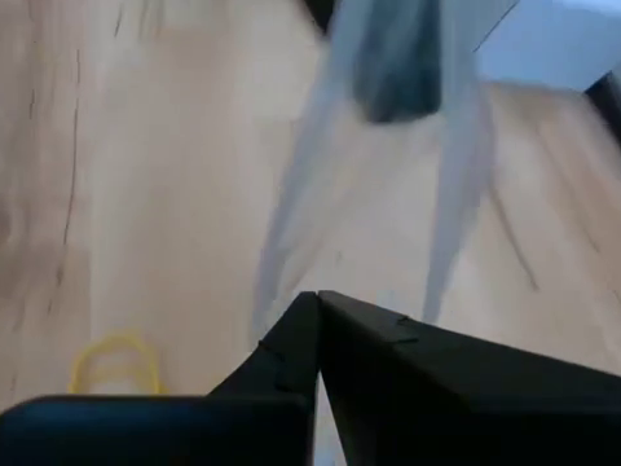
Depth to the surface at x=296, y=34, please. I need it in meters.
Maybe 0.319 meters.

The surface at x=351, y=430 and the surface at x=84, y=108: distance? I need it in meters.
Best guess: 0.223 meters.

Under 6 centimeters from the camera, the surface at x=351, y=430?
no

